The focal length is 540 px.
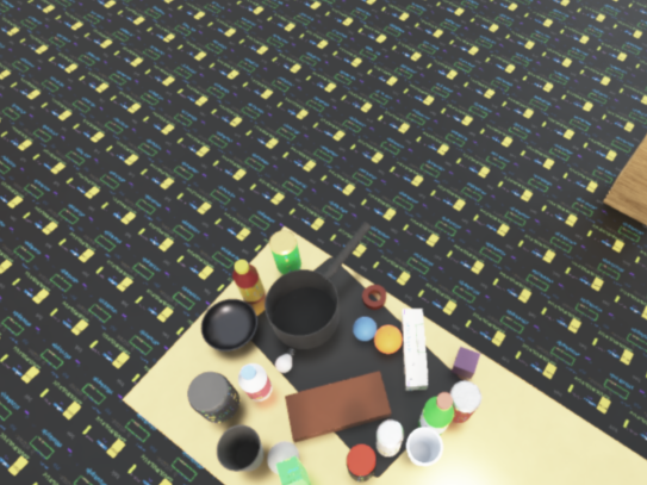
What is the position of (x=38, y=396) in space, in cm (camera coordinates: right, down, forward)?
(-104.9, 57.4, 214.0)

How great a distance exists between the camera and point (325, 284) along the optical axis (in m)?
1.319

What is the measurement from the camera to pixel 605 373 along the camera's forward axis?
6.551 ft

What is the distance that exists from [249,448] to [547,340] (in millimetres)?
1386

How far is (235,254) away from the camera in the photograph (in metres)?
2.382

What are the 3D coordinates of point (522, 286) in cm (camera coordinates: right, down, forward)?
(84.7, 18.9, 220.6)

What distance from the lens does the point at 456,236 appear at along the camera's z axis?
2349 millimetres

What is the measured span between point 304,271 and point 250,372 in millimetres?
277

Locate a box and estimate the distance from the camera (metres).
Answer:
[414, 349], 1.240 metres

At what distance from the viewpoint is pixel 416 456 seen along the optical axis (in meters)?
1.157

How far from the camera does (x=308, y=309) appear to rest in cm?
134.8

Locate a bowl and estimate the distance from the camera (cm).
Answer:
(229, 324), 134.4 cm

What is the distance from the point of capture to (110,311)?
229.1 centimetres

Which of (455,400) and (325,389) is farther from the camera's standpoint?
(325,389)

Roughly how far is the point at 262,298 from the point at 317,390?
0.285m

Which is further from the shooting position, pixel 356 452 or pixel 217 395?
pixel 217 395

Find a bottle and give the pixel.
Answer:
[437,412]

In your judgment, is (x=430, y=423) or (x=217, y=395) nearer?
(x=430, y=423)

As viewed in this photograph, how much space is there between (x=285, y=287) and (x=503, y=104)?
74.98 inches

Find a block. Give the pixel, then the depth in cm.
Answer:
(466, 362), 120.2 cm

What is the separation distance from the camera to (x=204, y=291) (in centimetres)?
230.5
